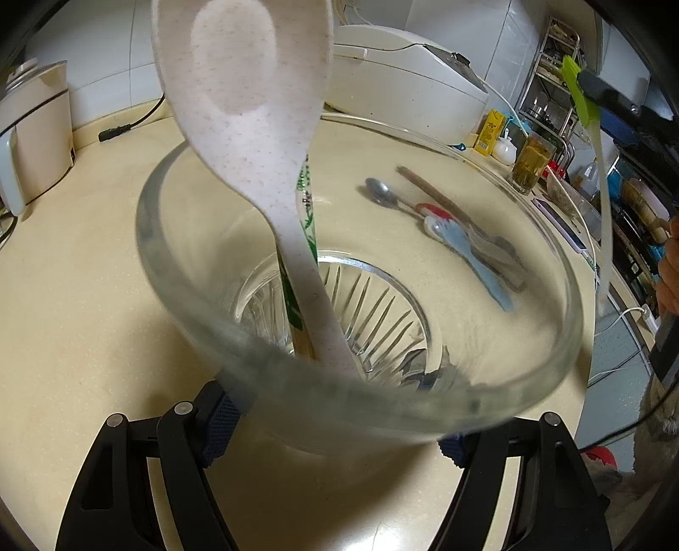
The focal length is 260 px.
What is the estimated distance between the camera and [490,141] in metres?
0.508

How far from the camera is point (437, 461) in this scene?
0.106 meters

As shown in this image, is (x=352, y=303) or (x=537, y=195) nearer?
(x=352, y=303)

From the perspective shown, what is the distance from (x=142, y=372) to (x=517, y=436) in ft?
0.562

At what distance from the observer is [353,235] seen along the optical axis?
7.88 inches

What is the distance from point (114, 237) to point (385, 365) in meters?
0.228

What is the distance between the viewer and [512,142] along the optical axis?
53.8cm

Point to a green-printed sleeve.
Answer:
(308, 203)

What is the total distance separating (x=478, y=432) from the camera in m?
0.064

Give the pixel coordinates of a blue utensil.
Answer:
(478, 266)

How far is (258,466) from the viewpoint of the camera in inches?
3.70

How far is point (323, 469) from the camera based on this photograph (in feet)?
0.324

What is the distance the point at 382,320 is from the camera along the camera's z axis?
15.5cm

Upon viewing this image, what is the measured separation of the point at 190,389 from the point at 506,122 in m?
0.814

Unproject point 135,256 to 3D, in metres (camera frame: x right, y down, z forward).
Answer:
(-0.147, -0.021, 0.152)

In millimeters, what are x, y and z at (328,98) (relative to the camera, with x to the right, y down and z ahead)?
(-10, -386, 438)

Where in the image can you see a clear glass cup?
(238,335)

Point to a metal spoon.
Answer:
(382,193)

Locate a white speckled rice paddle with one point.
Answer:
[255, 127]

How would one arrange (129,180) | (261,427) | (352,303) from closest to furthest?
(261,427)
(352,303)
(129,180)

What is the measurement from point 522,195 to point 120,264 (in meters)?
0.640

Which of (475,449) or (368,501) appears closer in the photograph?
(475,449)
